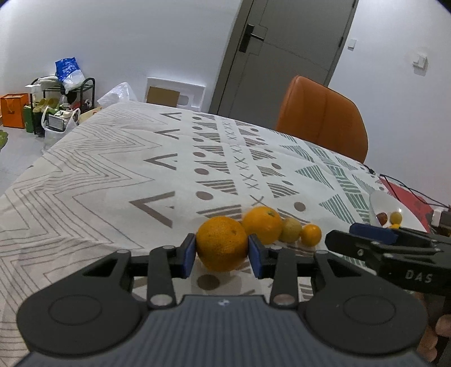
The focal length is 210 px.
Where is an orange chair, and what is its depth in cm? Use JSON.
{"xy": [324, 115], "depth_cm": 74.4}
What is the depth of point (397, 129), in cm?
83.2
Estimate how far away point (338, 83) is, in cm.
135.3
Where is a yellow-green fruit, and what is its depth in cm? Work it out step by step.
Pixel: (290, 229)
Edges: (287, 243), (294, 218)
Apparent size = sqrt((294 - 287)**2 + (243 - 218)**2) = 26 px
Real size ~ 2.8 cm
Depth = focal length * real size / apparent size = 210 * 2.8 / 26 = 22.6 cm
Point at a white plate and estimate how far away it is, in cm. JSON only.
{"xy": [380, 197], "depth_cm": 31.5}
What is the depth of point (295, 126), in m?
0.666
